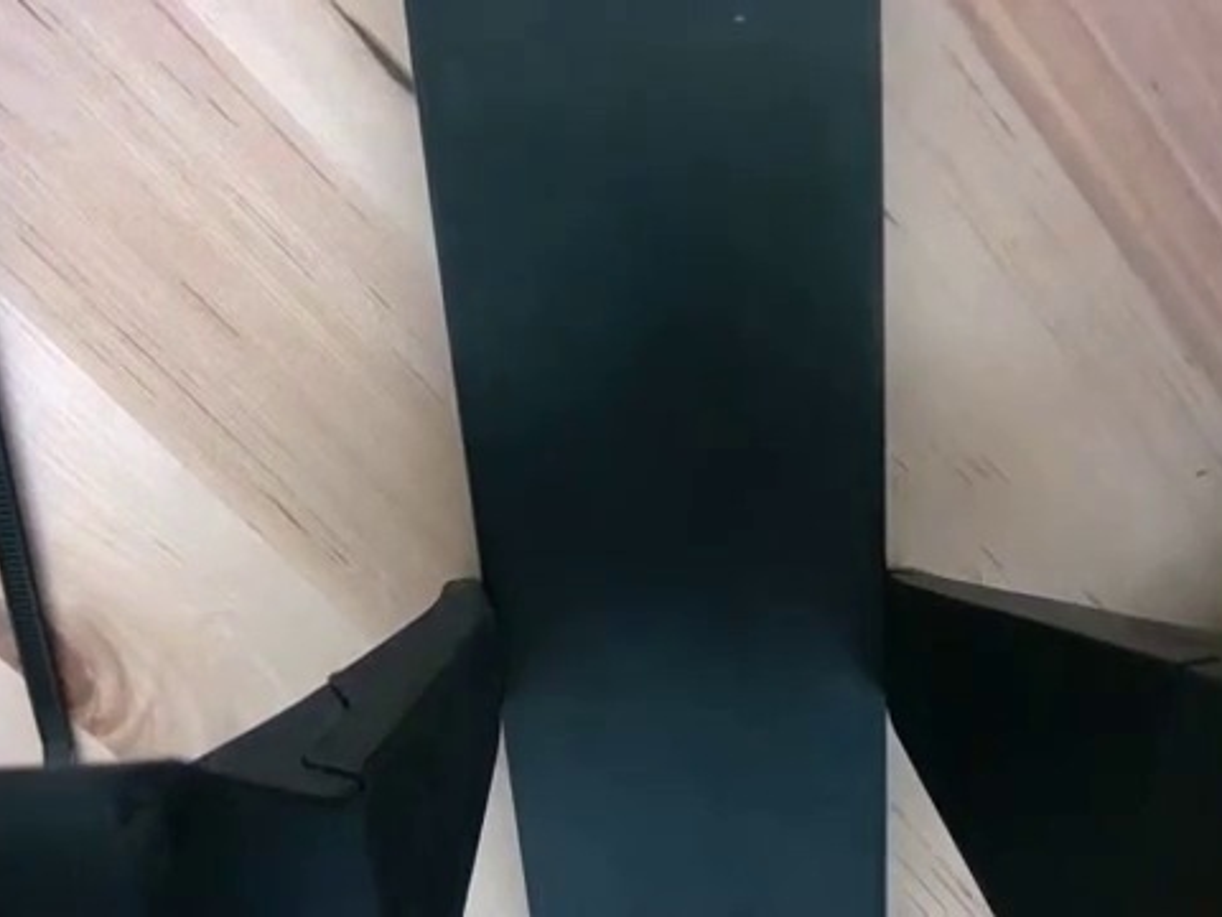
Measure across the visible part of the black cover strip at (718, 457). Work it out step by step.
Physical size ≈ 4.8 cm
Edge pixels: (470, 459), (880, 456)
Apparent size = √((880 - 470)² + (459 - 456)²) = 410 px
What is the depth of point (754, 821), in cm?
10.7
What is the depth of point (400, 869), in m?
0.064
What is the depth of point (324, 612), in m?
0.110
